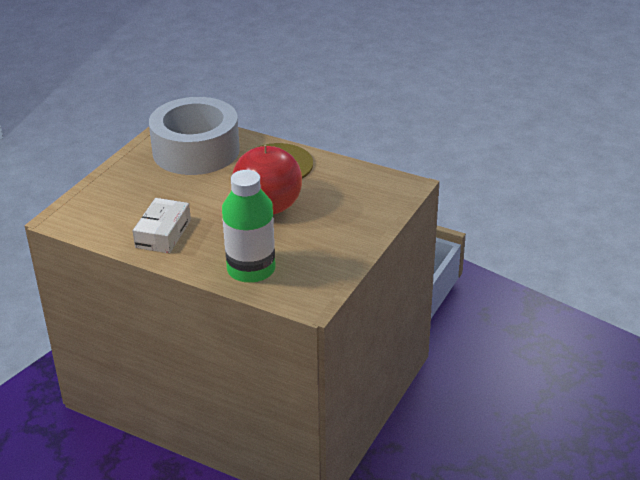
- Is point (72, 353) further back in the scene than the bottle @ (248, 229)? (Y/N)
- Y.
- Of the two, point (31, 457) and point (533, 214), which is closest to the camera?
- The closer one is point (31, 457).
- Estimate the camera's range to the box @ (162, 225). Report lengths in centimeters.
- I'd estimate 121 cm.
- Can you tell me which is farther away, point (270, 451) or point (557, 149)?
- Point (557, 149) lies farther out.
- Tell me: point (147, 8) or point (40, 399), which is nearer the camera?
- Point (40, 399) is the nearer one.
